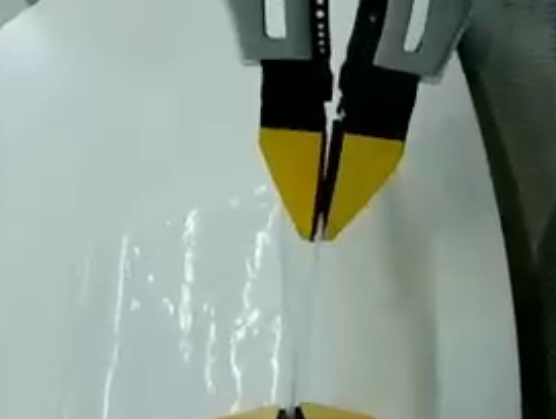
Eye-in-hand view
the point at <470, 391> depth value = 16 cm
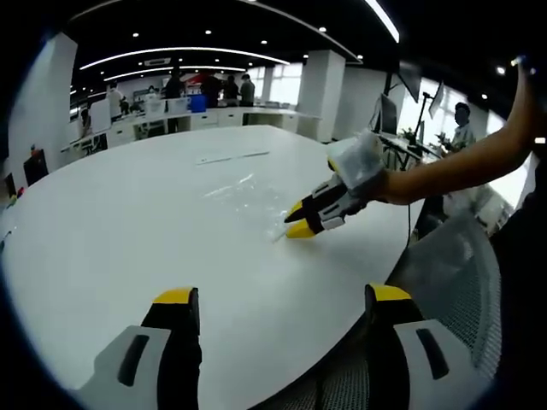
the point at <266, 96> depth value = 563 cm
